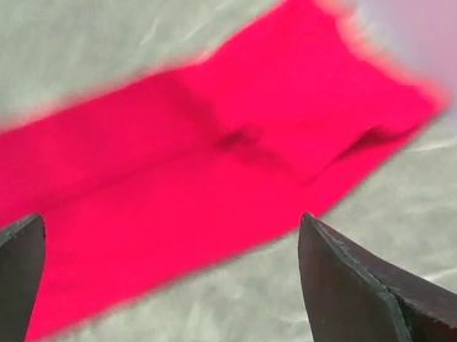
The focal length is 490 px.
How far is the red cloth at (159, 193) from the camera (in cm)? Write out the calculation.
True span ≈ 22.2 cm
Opposite edges: (113, 89), (193, 270)
Span in the image = √((193 − 113)² + (270 − 89)²) = 198 px
Distance = focal length × true span ÷ span in the image = 490 × 22.2 ÷ 198 = 54.9 cm
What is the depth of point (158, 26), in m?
0.602
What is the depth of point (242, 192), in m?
0.532
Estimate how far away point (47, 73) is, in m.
0.559
